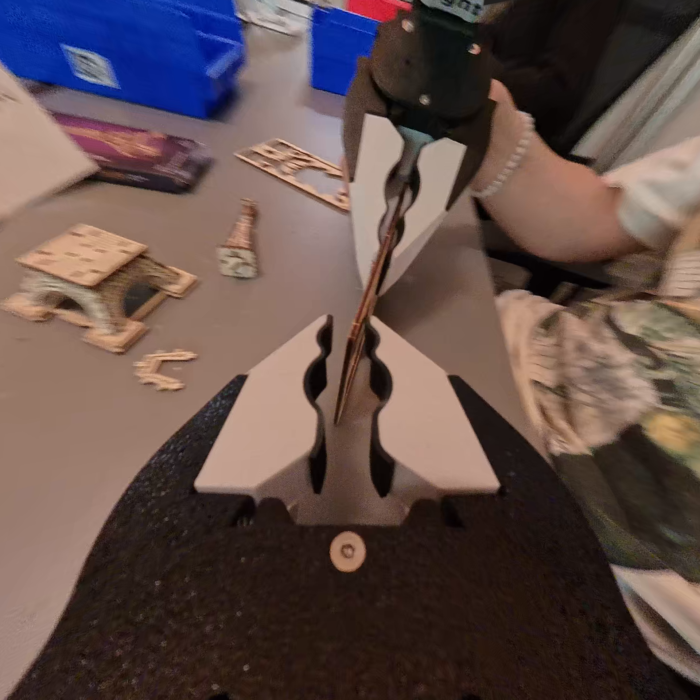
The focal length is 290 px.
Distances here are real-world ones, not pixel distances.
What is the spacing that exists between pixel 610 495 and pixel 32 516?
350 mm

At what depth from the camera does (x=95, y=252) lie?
0.19m

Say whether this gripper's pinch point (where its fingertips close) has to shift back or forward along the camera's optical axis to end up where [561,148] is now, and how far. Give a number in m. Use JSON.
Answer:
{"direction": "forward", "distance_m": 0.728}

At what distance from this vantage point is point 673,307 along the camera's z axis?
0.718 ft

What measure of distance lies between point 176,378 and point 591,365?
0.32 metres

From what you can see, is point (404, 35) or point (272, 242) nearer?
point (404, 35)

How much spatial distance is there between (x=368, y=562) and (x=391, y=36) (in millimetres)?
248

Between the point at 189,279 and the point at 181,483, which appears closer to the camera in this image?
the point at 181,483

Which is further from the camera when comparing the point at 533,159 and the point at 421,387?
the point at 533,159

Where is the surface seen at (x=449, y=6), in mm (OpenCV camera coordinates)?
(55, -190, 162)

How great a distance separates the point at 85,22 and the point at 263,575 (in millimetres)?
579

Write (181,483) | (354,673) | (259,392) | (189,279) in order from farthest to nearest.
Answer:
(189,279) → (259,392) → (181,483) → (354,673)

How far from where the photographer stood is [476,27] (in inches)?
6.74

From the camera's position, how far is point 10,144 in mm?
241

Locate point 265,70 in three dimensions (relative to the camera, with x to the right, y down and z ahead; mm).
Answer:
(-176, -583, 614)

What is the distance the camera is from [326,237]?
31.3cm

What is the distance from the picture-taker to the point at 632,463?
0.21 metres

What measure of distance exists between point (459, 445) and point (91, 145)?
0.43 metres

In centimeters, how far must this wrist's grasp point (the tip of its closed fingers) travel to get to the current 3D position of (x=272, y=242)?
18.3

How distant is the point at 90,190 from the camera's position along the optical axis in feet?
0.93

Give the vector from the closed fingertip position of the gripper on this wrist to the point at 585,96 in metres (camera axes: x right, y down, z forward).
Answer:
(0.618, -0.650, 0.618)

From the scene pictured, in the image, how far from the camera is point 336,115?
54.1cm

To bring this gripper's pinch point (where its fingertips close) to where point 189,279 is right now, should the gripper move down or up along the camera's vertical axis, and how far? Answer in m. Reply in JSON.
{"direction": "up", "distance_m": 0.042}

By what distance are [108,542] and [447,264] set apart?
1.117 feet

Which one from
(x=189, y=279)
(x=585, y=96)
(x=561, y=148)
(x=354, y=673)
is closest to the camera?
(x=354, y=673)

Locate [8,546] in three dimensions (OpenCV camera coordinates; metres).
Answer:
(-0.154, 0.088, 0.132)

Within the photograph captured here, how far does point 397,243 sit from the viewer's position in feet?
0.60
